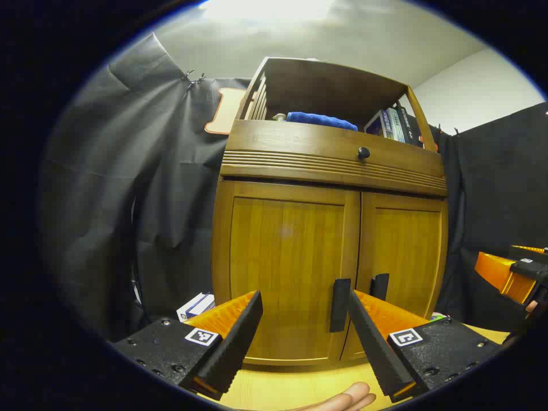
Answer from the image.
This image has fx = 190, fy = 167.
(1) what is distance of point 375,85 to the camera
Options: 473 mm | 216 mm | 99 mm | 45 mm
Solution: 473 mm
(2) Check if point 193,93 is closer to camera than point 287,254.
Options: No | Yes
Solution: No
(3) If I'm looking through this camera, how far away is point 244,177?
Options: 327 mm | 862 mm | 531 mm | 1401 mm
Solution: 327 mm
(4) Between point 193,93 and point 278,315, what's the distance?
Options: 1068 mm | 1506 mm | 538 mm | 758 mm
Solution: 1068 mm
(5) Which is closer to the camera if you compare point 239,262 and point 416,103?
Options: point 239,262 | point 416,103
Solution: point 239,262
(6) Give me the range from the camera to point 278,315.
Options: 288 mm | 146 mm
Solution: 288 mm
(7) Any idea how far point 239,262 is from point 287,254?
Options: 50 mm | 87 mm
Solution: 87 mm
